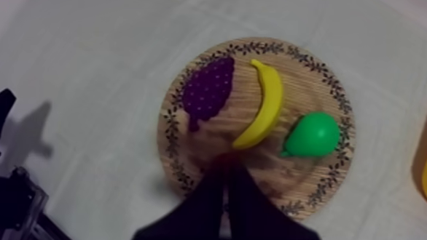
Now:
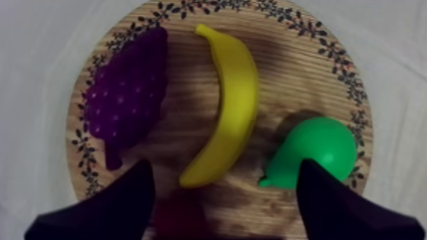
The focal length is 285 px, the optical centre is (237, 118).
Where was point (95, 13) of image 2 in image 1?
[189, 44]
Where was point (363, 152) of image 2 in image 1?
[348, 143]
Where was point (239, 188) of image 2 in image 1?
[267, 156]
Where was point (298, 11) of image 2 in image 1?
[311, 56]
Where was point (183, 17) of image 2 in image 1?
[244, 54]
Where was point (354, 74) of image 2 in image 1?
[344, 95]
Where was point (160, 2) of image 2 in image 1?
[231, 44]
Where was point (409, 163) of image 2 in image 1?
[385, 159]
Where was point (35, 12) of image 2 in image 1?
[145, 36]
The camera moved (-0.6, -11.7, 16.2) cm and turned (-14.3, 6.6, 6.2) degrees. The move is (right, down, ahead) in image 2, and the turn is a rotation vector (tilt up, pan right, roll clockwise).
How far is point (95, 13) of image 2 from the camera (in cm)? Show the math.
In image 1: (189, 44)
Lens distortion: too large to triangulate
Depth ≈ 25.9 cm
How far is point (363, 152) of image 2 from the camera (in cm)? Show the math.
In image 1: (348, 143)
Lens distortion: too large to triangulate
Depth ≈ 26.4 cm
